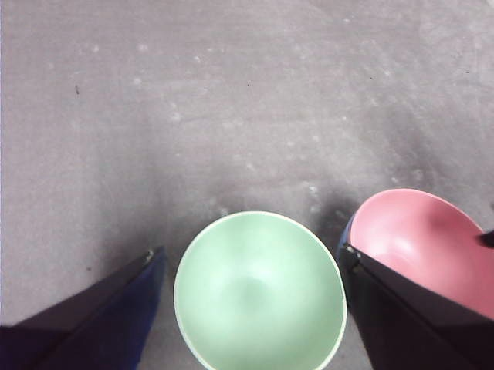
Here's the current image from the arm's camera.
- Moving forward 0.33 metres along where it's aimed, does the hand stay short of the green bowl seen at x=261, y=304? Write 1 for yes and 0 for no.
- 0
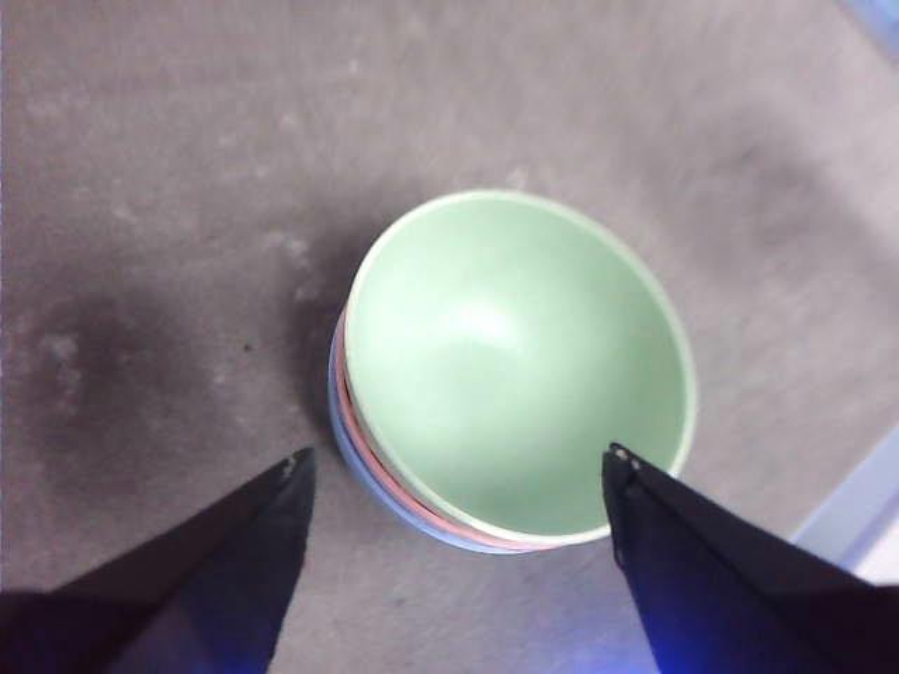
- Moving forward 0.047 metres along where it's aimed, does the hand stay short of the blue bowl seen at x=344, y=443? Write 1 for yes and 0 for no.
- 1
